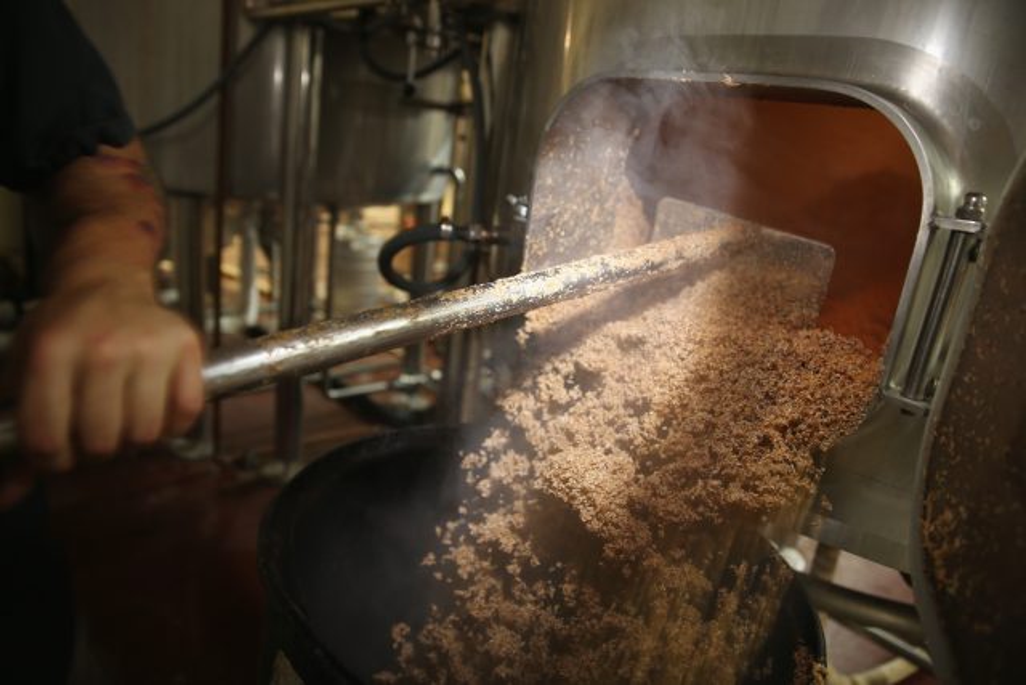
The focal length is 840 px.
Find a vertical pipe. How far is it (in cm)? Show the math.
Position in the image: (297, 218)
Edges: (287, 472), (303, 26)
Size in pixels = sqrt((303 - 287)^2 + (472 - 26)^2) = 446 px
True size: about 107.1 cm
Distance = focal length * true size / size in pixels = 840 * 107.1 / 446 = 201.7 cm
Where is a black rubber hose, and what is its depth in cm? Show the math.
Position in the image: (210, 87)
Edges: (143, 137), (270, 32)
Size in pixels = sqrt((270 - 143)^2 + (137 - 32)^2) = 165 px
True size: about 37.6 cm
Distance = focal length * true size / size in pixels = 840 * 37.6 / 165 = 191.4 cm
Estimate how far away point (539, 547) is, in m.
1.172
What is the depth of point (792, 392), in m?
0.953
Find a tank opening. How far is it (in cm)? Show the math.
Position in the image: (763, 175)
Edges: (568, 105), (917, 230)
Size in pixels = sqrt((917 - 568)^2 + (230 - 105)^2) = 371 px
True size: about 53.6 cm
Distance = focal length * true size / size in pixels = 840 * 53.6 / 371 = 121.4 cm
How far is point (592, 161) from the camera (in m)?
1.198
